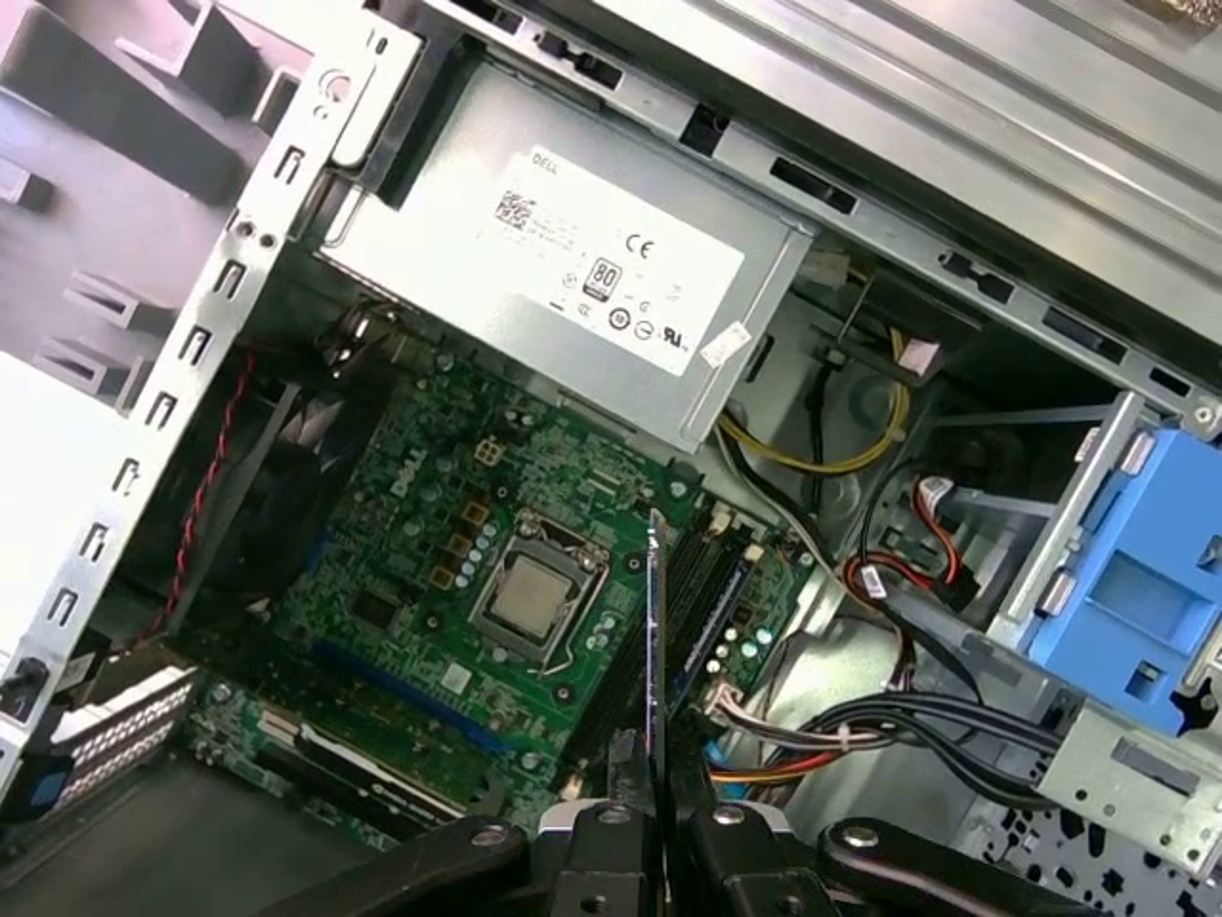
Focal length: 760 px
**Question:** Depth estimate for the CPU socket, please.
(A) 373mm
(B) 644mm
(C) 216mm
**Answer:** A

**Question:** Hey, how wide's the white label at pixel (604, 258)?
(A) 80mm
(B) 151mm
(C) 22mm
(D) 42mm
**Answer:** D

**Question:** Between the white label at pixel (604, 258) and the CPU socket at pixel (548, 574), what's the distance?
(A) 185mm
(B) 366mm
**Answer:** A

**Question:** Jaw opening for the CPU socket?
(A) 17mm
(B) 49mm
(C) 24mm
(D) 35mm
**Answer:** B

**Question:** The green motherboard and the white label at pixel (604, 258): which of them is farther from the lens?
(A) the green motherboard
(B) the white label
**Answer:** A

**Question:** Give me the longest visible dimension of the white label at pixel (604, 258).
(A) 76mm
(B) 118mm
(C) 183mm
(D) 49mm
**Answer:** A

